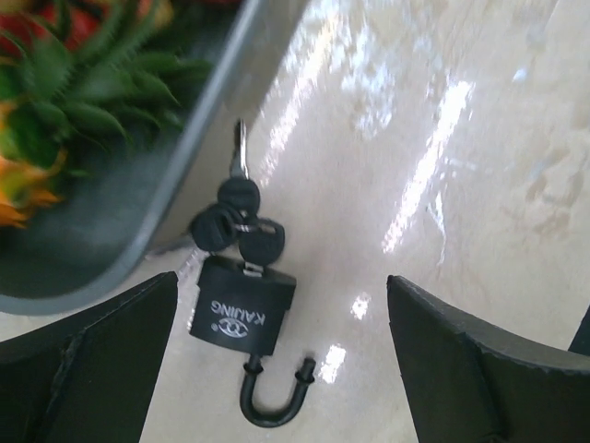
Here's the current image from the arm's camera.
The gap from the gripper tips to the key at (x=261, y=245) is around 6.9 cm.
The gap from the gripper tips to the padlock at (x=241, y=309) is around 6.8 cm.
